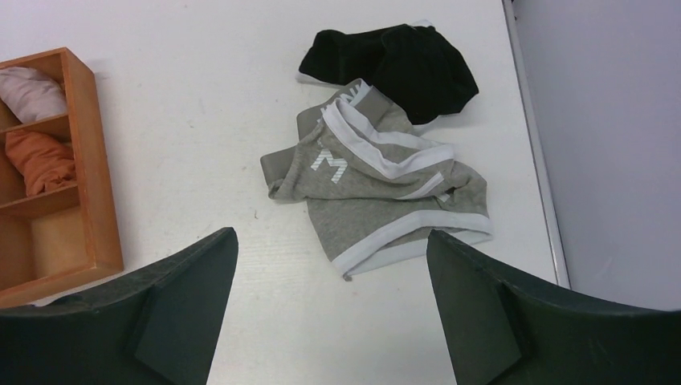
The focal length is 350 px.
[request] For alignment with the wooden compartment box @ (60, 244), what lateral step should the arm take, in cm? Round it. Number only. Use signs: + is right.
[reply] -30
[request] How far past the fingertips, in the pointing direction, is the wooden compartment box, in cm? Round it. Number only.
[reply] 11
